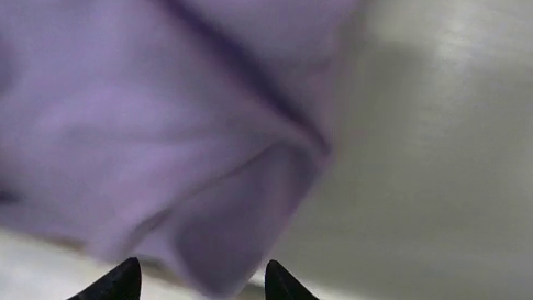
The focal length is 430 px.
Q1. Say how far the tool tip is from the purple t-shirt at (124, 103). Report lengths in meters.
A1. 0.061 m

